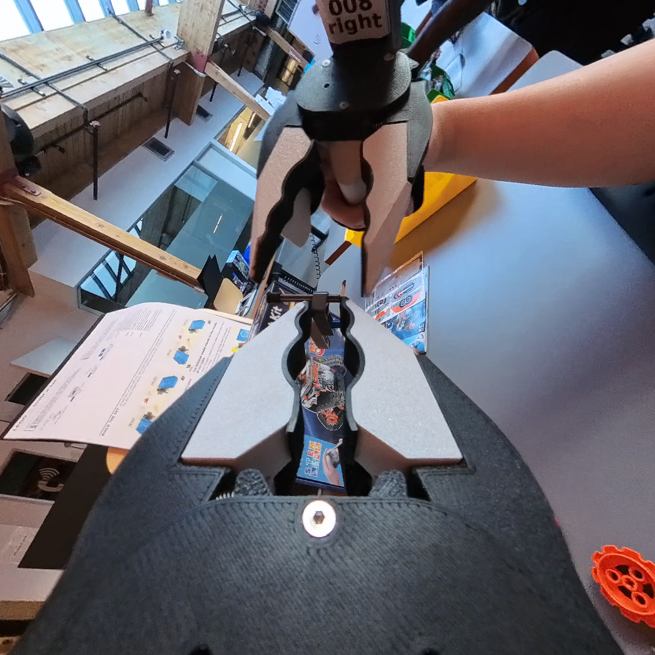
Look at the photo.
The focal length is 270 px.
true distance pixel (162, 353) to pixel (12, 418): 4.46 metres
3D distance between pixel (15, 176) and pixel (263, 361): 3.99 metres
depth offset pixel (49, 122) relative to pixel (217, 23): -1.79 metres
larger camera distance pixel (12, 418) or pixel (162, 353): pixel (12, 418)
